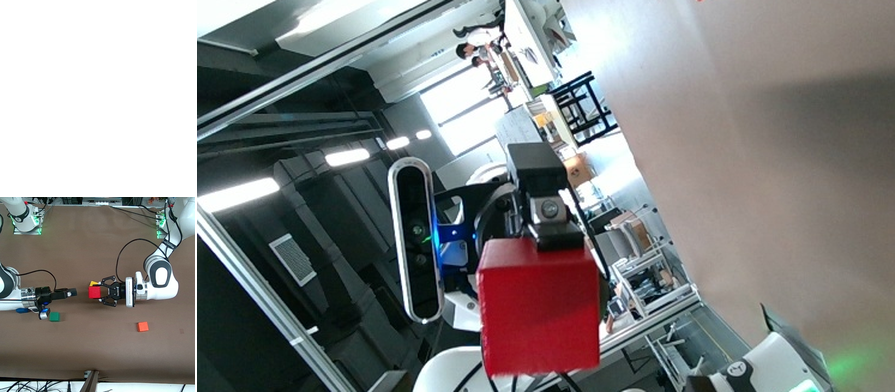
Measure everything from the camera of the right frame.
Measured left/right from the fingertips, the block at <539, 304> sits 1.2 cm to the left.
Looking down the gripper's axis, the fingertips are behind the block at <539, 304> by 8.5 cm.
